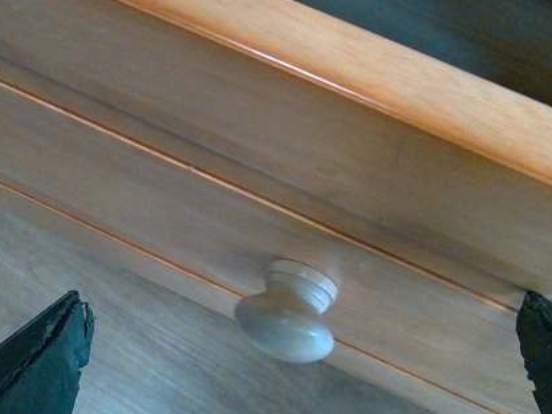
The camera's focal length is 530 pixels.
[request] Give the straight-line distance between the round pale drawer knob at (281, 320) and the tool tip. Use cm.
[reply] approx. 1.2 centimetres
